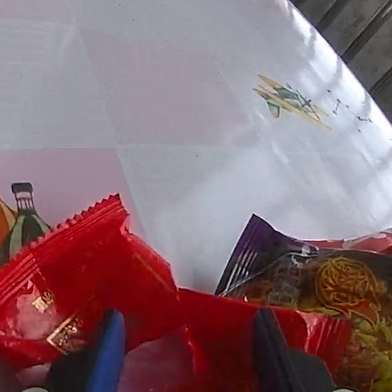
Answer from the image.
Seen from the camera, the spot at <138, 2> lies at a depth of 29.0 cm.
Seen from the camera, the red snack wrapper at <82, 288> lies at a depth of 11.1 cm.
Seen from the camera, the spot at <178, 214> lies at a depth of 18.1 cm.
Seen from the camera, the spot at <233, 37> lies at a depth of 32.9 cm.
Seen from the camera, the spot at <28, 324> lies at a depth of 9.9 cm.
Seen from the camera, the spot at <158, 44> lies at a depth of 26.3 cm.
